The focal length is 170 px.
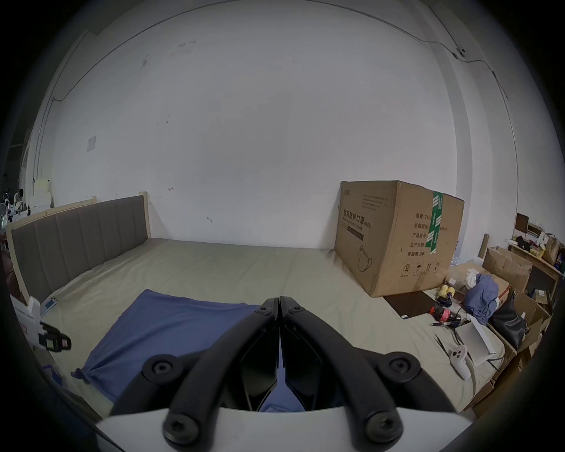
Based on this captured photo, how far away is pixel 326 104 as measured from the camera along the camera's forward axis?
96.1 cm

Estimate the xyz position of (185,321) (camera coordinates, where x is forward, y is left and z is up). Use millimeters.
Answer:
(423, 311, -305)

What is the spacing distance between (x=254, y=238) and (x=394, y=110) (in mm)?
1544

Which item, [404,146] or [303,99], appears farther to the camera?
[404,146]

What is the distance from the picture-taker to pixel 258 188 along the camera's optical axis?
1.103 metres

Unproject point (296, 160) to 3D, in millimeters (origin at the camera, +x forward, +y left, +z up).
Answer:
(1065, -93, 441)

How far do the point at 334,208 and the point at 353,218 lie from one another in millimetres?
264

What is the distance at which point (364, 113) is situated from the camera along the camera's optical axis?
0.970 metres

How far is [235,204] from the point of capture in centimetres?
112.5

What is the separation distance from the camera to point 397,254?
0.576 m

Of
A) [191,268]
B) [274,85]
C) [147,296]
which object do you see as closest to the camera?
[147,296]

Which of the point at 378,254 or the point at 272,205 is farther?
the point at 272,205

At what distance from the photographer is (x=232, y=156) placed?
1044 mm

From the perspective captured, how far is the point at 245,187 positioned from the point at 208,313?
0.835m

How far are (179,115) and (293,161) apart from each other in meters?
0.967

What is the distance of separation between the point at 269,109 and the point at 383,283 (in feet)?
4.024

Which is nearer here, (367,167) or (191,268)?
(191,268)

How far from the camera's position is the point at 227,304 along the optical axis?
0.540 m

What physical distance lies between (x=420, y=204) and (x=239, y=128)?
1.137 meters

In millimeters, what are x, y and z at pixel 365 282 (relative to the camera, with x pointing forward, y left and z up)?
(697, -389, -262)

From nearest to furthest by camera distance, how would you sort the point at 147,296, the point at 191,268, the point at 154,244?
the point at 147,296 < the point at 191,268 < the point at 154,244

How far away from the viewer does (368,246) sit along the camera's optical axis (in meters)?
0.720

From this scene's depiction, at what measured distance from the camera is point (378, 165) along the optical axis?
107.6 centimetres
